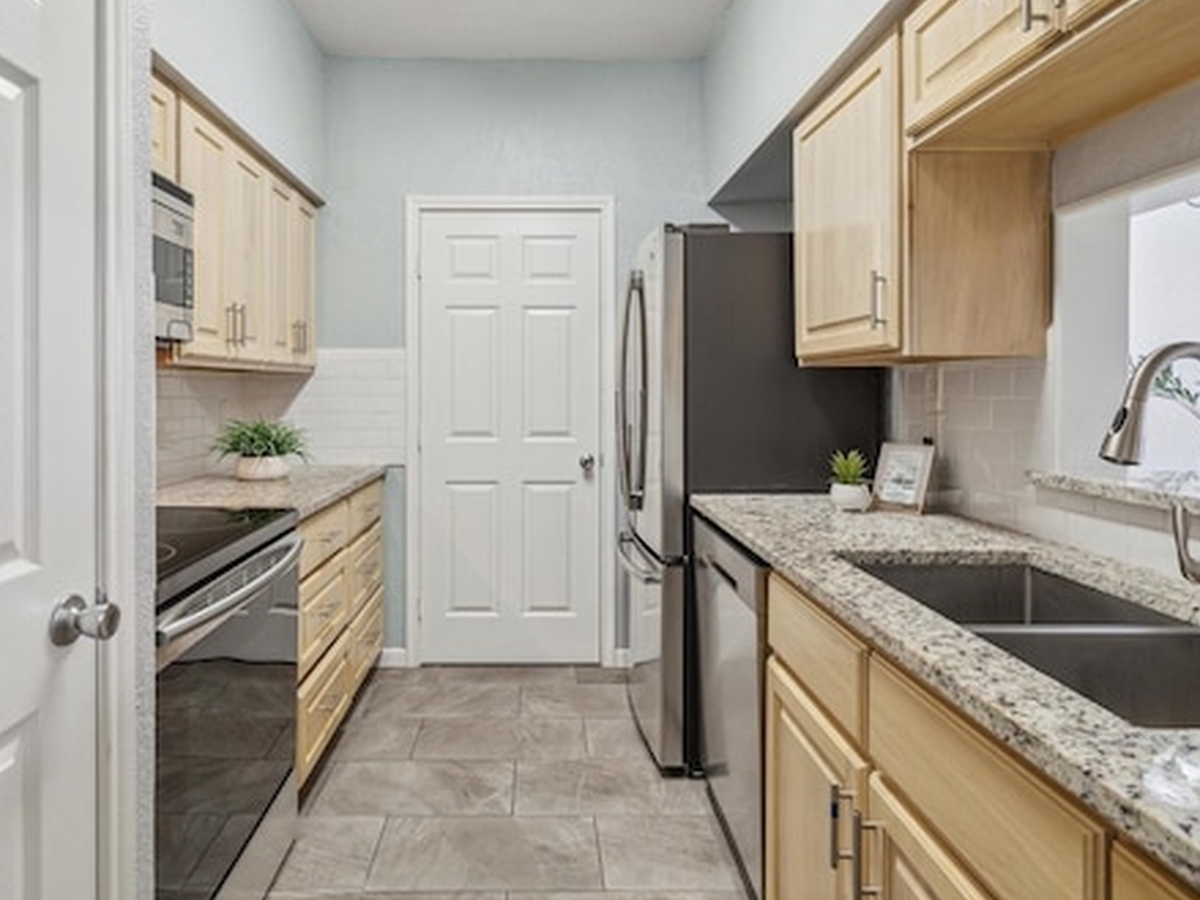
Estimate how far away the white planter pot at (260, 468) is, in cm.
304.1
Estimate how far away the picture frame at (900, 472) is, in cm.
232.8
